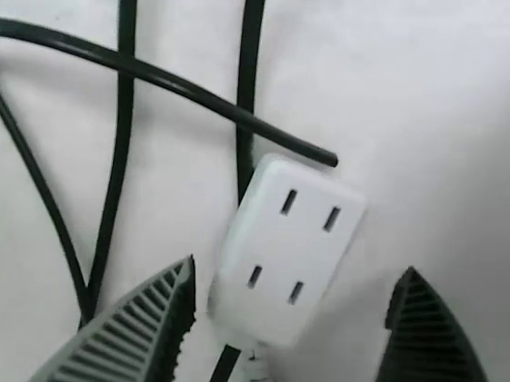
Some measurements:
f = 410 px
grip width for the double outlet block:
3.4 cm
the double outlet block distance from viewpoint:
12.1 cm
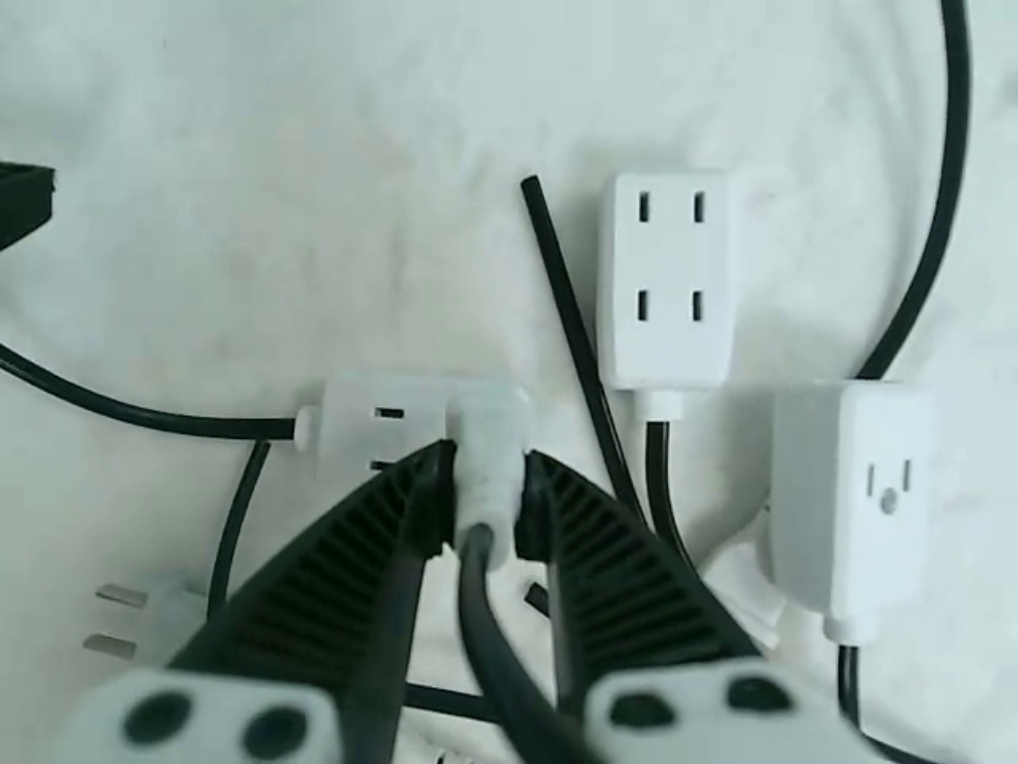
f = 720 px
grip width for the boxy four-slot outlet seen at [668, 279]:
3.0 cm
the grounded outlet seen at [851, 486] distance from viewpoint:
14.8 cm
